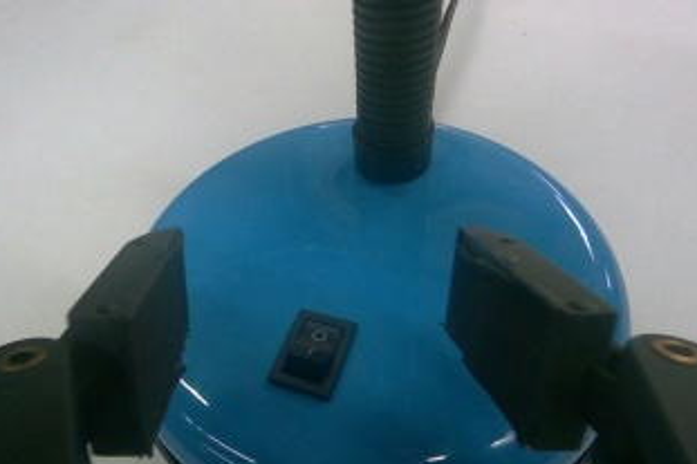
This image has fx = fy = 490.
**Exceeds 3 cm in width: the black rocker switch @ (312, 355)?**
Nope

